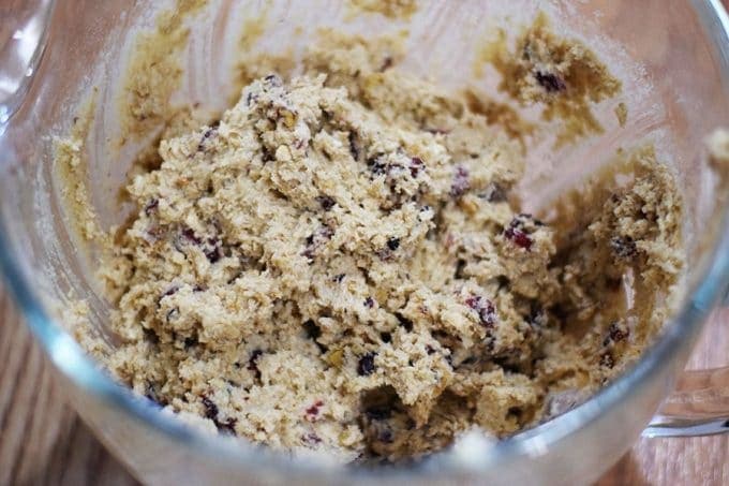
The length of the light brown dough seen at (376,266) is what in cm? approximately 17.0 cm
What's the z-distance of the light brown dough seen at (376,266) from the camera in cm? approximately 42.2 cm
